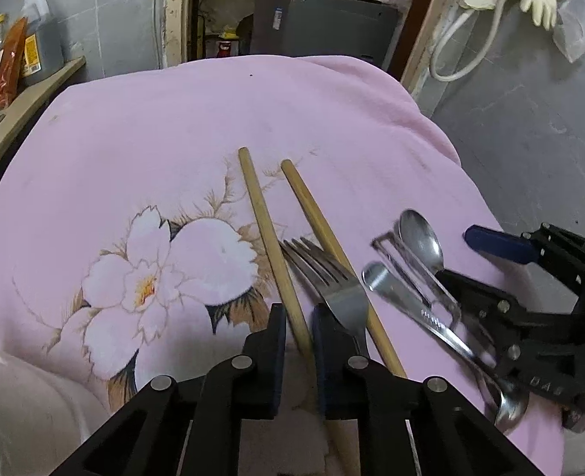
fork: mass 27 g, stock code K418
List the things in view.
chopsticks, fork, spoons, flowered cloth, black gripper fingers
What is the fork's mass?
27 g
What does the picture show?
Black robotic fingers reach over a table with a pink flowered covering, where chopsticks, a fork and spoons are lying.
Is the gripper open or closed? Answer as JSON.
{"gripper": "open"}
Calculate the distance from point (443, 382) to the fork at (337, 289). Tell me briefly.
My estimate is 6.8 cm.
Let me know how far beyond the fork at (337, 289) the pink flowered cloth at (158, 135) sits along the viewing direction. Tell me briefly.
By about 5.6 cm.
From this vantage point, how far off is point (440, 164)? Tell me briefly.
The camera is 21.6 cm from point (440, 164).
